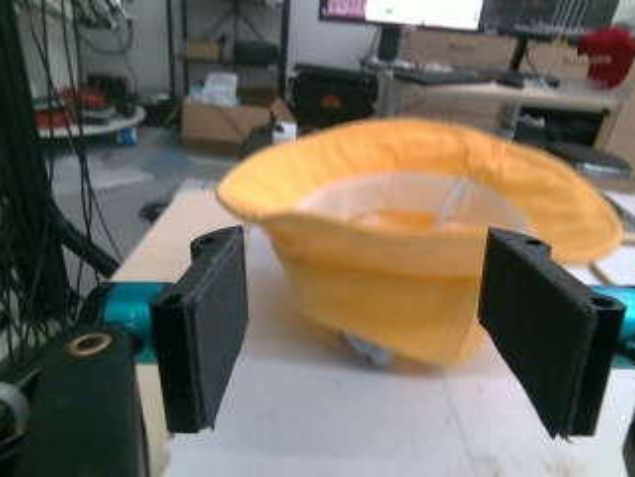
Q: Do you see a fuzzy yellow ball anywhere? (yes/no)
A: no
Q: Does the hat at x=399, y=269 lie beyond 400 mm of the camera? (yes/no)
A: no
